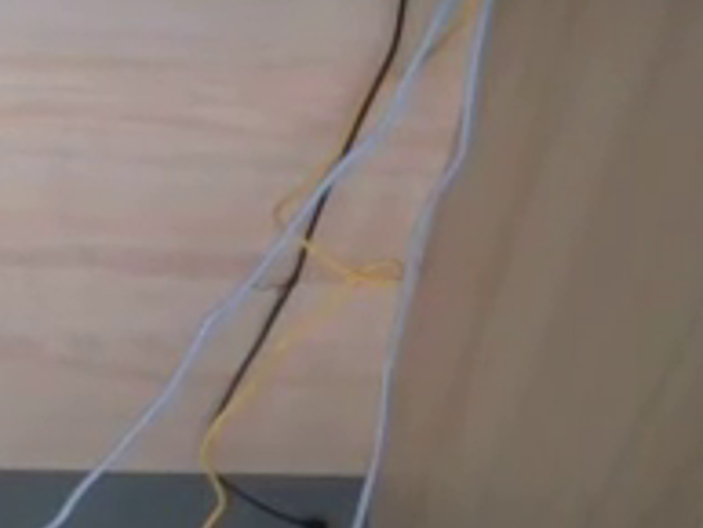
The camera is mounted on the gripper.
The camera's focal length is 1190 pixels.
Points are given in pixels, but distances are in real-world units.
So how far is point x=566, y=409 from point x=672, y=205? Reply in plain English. Roughly 0.165 meters in a straight line.
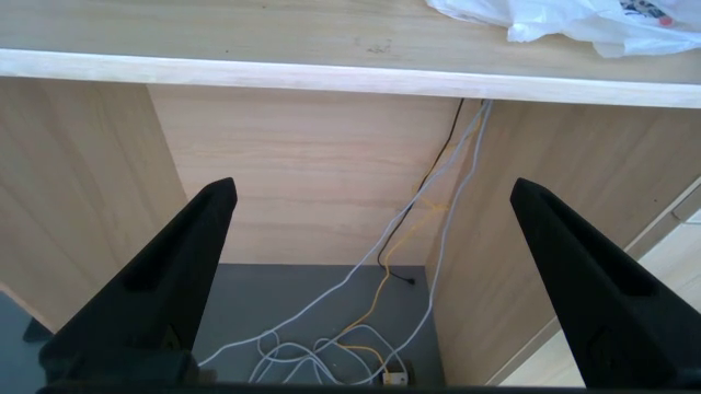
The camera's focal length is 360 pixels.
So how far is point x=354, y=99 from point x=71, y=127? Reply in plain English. Roughly 0.499 meters in a straight line.
